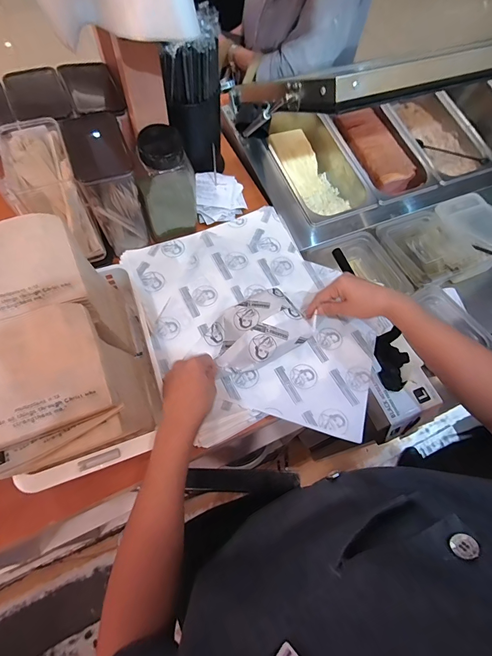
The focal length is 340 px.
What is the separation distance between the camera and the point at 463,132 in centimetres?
83.7

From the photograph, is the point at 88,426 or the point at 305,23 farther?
the point at 305,23

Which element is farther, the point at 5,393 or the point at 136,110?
the point at 136,110

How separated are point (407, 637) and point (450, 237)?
72.8 cm

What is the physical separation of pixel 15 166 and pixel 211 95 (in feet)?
1.11

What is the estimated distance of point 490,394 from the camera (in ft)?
1.32

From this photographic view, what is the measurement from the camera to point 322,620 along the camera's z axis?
213 mm

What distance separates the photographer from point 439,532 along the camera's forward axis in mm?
250

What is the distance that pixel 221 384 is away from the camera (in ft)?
1.67

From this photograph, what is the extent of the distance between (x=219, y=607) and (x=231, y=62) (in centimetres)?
113.5

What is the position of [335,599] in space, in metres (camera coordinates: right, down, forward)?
(0.058, 0.178, 0.220)

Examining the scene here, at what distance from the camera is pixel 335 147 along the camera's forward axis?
77.3 centimetres

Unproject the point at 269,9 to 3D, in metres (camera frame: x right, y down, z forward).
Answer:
(0.058, -0.785, 0.828)

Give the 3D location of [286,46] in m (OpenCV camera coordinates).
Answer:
(0.097, -0.668, 0.798)

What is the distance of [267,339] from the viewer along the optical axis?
1.631 ft

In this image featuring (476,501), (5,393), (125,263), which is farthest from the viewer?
(125,263)

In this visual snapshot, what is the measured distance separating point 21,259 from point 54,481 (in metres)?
0.26

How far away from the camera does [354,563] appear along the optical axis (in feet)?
0.78

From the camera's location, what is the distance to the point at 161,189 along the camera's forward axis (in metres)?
0.58

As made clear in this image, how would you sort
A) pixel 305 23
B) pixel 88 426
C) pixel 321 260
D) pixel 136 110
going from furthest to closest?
pixel 305 23
pixel 321 260
pixel 136 110
pixel 88 426

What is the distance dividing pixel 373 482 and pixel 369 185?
623 millimetres

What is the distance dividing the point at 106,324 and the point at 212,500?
364 mm

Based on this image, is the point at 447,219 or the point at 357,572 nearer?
the point at 357,572
